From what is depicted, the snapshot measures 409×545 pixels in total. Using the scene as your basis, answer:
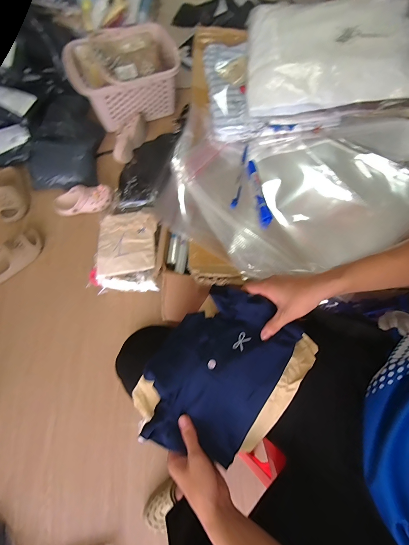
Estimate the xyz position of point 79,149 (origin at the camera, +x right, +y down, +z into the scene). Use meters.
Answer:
(-0.508, -0.496, 1.093)

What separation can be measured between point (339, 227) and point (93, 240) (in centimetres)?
91.6

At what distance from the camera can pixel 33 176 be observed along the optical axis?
3.629 ft

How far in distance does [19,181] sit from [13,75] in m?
0.430

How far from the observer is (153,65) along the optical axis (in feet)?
3.502

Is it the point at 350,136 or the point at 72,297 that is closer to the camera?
the point at 350,136

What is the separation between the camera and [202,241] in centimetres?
48.3

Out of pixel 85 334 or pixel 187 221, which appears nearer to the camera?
pixel 187 221

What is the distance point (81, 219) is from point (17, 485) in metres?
0.916

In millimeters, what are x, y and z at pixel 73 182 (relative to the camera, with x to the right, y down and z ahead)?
(-535, -368, 1108)

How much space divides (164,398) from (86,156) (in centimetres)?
108.0

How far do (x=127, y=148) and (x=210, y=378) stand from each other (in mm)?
1079

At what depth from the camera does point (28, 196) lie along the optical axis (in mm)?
1114

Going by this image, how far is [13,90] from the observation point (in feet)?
3.562

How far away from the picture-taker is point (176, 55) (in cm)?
112.4

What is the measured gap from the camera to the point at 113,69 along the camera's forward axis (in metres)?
1.082

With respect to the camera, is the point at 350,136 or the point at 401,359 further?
the point at 350,136

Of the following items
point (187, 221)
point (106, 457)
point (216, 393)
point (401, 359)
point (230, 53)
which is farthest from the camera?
point (106, 457)

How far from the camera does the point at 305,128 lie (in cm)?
52.9

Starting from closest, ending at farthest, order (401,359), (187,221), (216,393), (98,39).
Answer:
(401,359), (216,393), (187,221), (98,39)

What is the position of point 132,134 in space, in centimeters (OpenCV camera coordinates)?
(-31.0, -59.4, 115.8)

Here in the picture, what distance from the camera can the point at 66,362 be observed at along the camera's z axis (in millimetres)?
1006

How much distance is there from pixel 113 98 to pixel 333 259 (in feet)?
3.522
